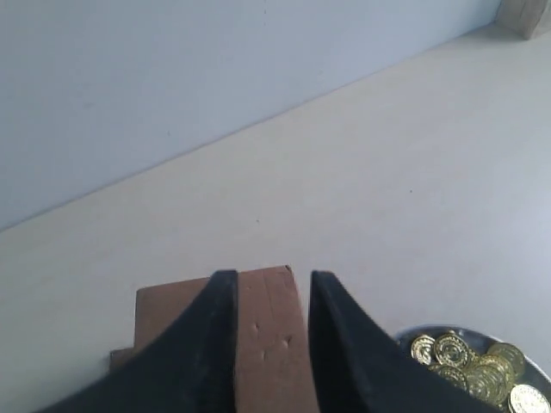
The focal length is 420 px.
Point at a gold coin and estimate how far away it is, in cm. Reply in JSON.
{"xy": [422, 346], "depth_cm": 42.5}
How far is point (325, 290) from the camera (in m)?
0.102
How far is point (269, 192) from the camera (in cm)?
57.1
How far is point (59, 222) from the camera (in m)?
0.547
